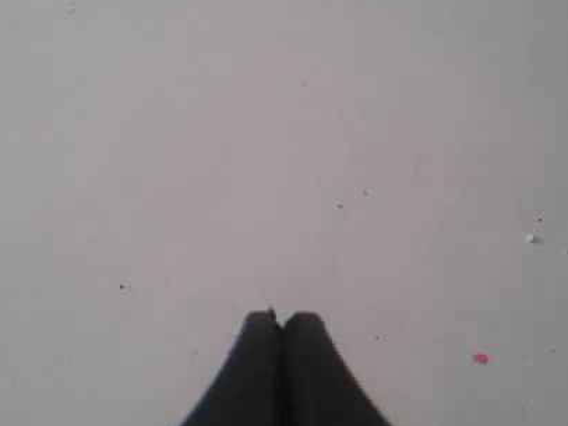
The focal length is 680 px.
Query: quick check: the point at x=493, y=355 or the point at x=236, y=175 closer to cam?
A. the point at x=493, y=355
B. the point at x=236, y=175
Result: A. the point at x=493, y=355
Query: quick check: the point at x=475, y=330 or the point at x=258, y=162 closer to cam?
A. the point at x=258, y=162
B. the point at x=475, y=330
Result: B. the point at x=475, y=330
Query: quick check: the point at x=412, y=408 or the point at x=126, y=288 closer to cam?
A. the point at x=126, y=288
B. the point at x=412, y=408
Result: B. the point at x=412, y=408
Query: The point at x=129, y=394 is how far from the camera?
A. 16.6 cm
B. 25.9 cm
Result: B. 25.9 cm
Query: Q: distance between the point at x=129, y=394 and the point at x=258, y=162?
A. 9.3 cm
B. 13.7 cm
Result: B. 13.7 cm
